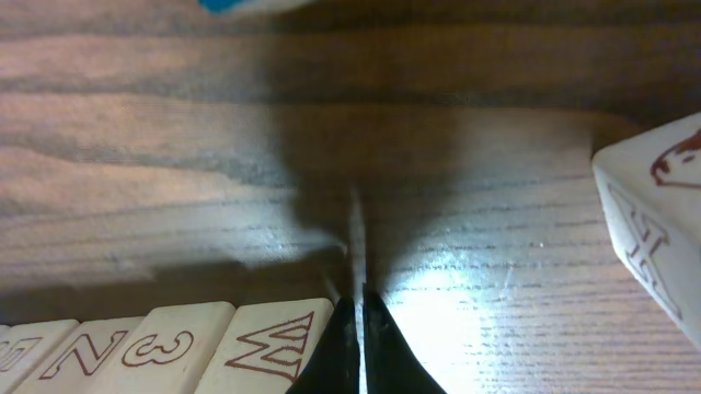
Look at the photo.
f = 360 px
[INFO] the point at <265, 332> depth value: 0.093 m
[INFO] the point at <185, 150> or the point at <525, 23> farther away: The point at <185, 150>
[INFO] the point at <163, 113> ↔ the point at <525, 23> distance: 0.077 m
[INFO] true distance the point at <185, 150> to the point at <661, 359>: 0.136 m
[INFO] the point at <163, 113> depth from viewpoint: 0.081 m
